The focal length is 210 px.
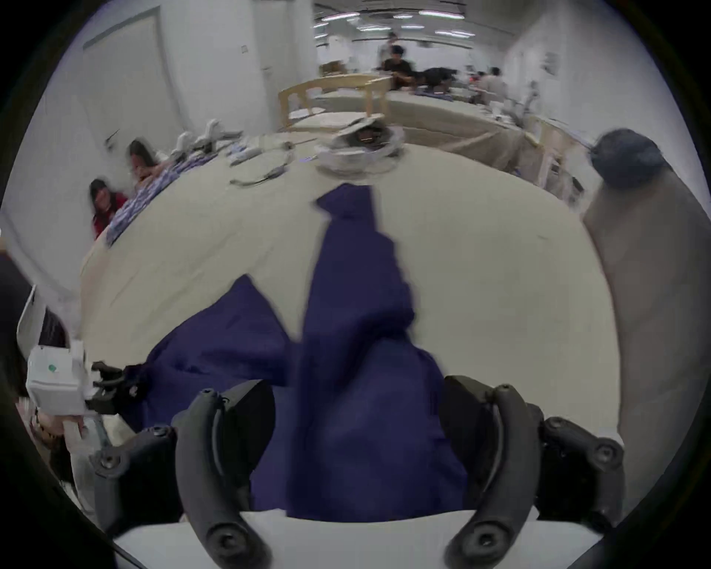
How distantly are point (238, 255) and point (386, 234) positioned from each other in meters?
0.264

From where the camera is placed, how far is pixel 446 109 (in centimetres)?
110.9

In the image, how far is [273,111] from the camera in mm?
2062

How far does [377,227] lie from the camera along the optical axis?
1.170 feet

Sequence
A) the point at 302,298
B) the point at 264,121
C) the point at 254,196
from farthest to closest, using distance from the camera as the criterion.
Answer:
the point at 264,121, the point at 254,196, the point at 302,298

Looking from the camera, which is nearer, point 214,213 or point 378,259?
point 378,259

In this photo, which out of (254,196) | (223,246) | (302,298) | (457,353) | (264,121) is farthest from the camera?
(264,121)

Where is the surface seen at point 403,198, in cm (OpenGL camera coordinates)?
(10.0, 18.4, -41.2)

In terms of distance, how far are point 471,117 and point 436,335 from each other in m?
1.712

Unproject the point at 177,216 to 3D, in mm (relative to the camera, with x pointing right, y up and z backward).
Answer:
(-517, 200, -444)

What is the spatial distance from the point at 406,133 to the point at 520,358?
70.78 inches

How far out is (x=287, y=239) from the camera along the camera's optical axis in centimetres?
35.1

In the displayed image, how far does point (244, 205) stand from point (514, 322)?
1.896ft

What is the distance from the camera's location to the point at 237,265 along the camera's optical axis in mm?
323

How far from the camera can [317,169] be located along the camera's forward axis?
503 mm

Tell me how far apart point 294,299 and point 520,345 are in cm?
32.9

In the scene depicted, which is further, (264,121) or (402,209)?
(264,121)

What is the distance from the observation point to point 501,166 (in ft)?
4.072

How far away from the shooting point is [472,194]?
431mm

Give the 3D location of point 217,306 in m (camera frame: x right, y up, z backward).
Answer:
(-0.206, -0.032, -0.270)

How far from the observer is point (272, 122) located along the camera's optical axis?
214.6 centimetres

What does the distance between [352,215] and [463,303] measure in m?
0.240

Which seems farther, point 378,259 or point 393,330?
point 378,259
